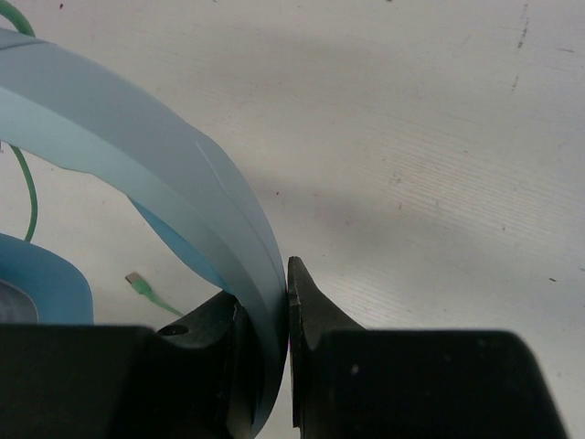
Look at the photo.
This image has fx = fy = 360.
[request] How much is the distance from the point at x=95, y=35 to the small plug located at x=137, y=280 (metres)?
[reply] They're about 0.298 m apart.
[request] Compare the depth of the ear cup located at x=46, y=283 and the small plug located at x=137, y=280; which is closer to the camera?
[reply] Going with the ear cup.
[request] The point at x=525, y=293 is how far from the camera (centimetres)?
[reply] Somewhere near 28.0 cm.
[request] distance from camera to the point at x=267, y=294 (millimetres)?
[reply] Roughly 94 mm from the viewpoint.
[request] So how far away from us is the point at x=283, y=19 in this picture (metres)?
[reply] The depth is 0.341 m.
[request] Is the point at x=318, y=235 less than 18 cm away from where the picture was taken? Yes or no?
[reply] no
